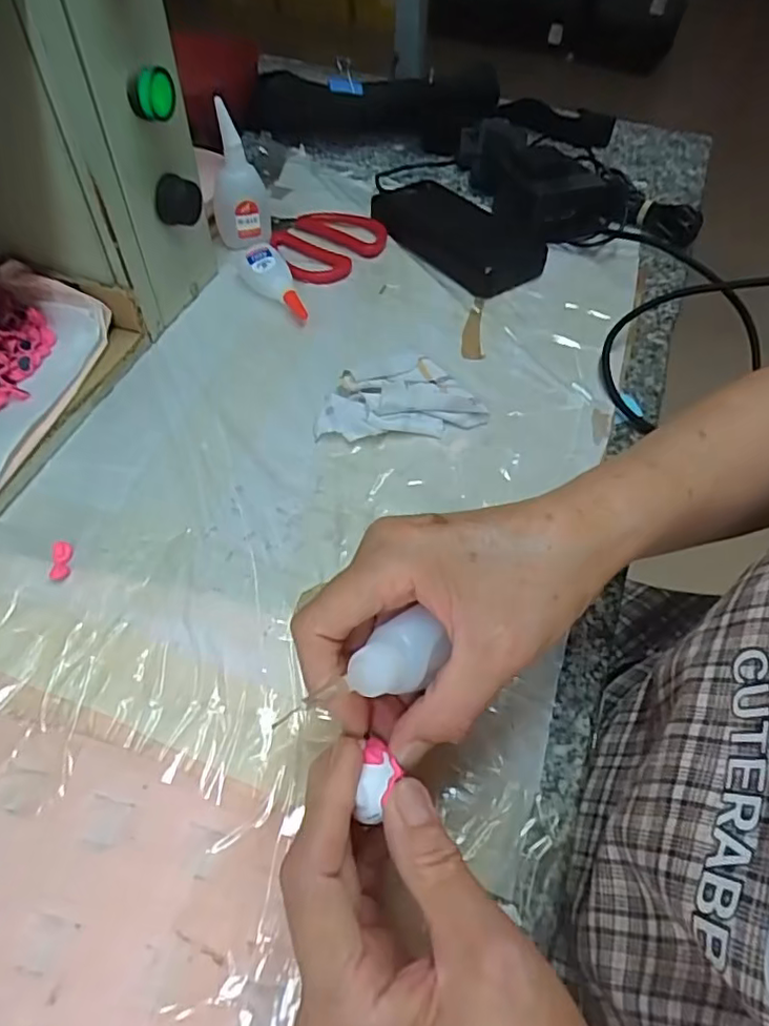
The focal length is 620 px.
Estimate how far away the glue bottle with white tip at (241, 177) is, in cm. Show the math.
Edge pixels: (219, 96), (234, 250)
Physical span ≈ 12.4 cm
Apparent span = sqrt((234 - 219)^2 + (250 - 96)^2) = 155 px
Distance = focal length * physical span / apparent span = 620 * 12.4 / 155 = 49.6 cm
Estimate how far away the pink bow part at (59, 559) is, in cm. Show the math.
Edge pixels: (63, 541), (58, 582)
Physical span ≈ 2.3 cm
Apparent span = sqrt((63 - 58)^2 + (582 - 541)^2) = 41 px
Distance = focal length * physical span / apparent span = 620 * 2.3 / 41 = 34.8 cm
